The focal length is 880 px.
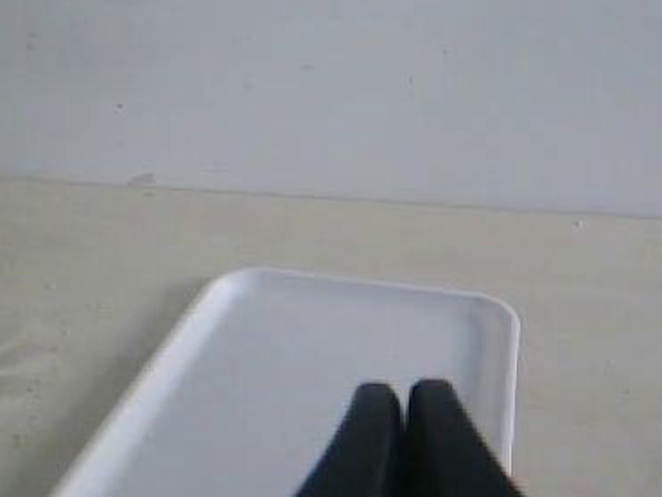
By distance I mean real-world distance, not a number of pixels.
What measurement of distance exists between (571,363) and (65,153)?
43.7 cm

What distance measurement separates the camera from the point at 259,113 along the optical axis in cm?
68.5

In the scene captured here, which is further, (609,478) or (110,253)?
(110,253)

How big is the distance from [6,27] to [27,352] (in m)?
0.28

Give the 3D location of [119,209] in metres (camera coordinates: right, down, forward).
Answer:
(-0.160, -0.031, 0.693)

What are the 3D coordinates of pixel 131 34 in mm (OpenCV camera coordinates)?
(-147, -158, 666)

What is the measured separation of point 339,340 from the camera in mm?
530

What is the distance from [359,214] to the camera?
686mm

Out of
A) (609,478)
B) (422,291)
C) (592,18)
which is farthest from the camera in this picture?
(592,18)

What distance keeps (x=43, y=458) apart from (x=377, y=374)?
0.17 m

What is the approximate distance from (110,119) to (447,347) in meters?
0.34

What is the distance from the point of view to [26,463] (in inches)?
17.34

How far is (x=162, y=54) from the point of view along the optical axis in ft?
2.20

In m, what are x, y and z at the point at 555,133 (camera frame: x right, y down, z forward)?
(0.171, -0.087, 0.659)

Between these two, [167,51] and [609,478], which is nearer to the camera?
[609,478]

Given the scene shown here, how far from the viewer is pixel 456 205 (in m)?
0.70

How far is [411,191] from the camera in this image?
70.1cm

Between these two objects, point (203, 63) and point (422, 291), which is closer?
point (422, 291)

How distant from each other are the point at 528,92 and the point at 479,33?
0.06m

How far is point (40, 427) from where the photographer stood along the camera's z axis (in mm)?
463

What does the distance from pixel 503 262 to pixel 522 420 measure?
6.93 inches

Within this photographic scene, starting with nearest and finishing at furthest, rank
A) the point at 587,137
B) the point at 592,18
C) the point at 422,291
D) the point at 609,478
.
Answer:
the point at 609,478 → the point at 422,291 → the point at 592,18 → the point at 587,137

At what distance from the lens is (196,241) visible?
0.64 metres
